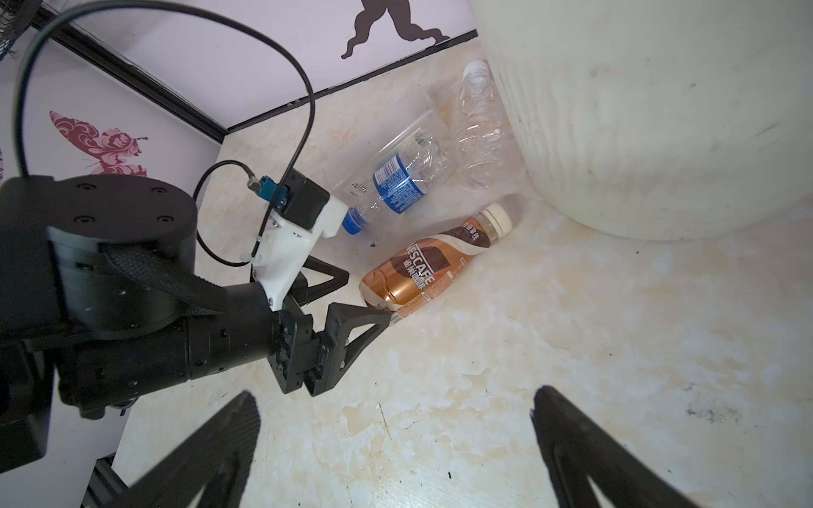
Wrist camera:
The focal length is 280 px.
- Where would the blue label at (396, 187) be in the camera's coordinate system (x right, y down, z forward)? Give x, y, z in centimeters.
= 0.2, -5.8, 33.1
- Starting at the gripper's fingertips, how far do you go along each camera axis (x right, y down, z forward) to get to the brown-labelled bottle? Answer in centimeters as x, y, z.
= 2.7, -2.4, 18.0
